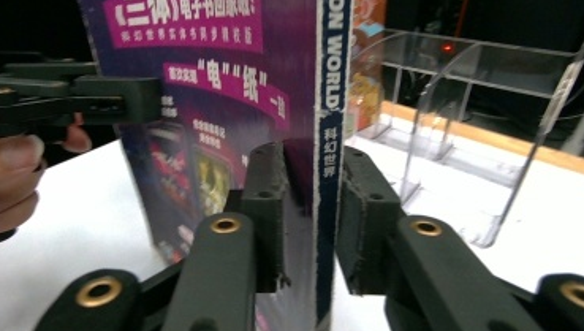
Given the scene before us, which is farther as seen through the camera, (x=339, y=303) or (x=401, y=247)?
(x=339, y=303)

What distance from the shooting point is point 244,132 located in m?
0.135

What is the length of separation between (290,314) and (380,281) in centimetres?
5.7

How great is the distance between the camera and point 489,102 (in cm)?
177.4

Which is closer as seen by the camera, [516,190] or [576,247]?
[516,190]

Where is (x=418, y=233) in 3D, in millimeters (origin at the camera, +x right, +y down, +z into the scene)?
(26, 14, 73)

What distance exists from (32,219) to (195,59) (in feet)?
0.981

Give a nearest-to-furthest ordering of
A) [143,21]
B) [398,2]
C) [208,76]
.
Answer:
[208,76], [143,21], [398,2]

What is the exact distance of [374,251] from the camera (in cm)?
8.2

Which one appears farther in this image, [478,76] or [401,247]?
[478,76]

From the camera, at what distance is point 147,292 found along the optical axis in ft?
0.217

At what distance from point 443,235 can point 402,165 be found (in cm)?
33.0

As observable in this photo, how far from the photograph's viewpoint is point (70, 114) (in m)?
0.164

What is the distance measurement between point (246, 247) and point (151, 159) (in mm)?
183

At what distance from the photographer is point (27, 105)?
0.486 feet

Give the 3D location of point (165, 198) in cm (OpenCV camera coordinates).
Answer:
(-8.8, 2.3, 23.5)

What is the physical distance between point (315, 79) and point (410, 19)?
62.10 inches

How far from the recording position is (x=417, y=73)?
168.7cm

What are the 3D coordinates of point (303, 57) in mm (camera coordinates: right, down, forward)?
(2, -25, 79)

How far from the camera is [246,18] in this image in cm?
9.6

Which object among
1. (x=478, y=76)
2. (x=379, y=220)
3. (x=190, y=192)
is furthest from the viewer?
(x=478, y=76)

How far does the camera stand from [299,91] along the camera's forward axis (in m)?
0.084

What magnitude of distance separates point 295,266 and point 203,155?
0.091 metres
